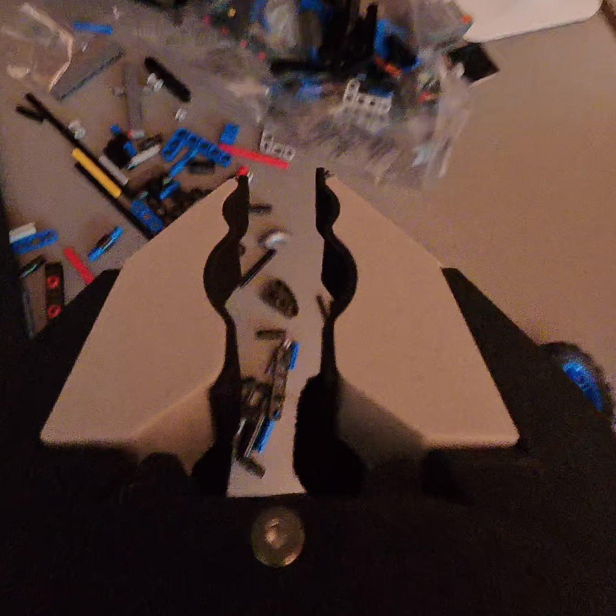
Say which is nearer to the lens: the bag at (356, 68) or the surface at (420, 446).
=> the surface at (420, 446)
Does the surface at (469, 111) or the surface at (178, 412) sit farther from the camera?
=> the surface at (469, 111)
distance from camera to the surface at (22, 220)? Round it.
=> about 25 cm
